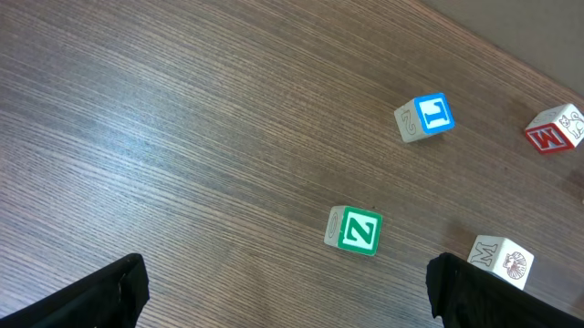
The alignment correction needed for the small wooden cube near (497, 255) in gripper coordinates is 161 mm to the right and 93 mm down.
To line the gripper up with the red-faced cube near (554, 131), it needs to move 237 mm to the right.
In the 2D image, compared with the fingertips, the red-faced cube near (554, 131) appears higher.
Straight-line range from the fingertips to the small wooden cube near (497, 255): 214 mm.
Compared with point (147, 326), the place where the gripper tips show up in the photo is higher.
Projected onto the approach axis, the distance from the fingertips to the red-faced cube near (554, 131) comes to 181 mm.
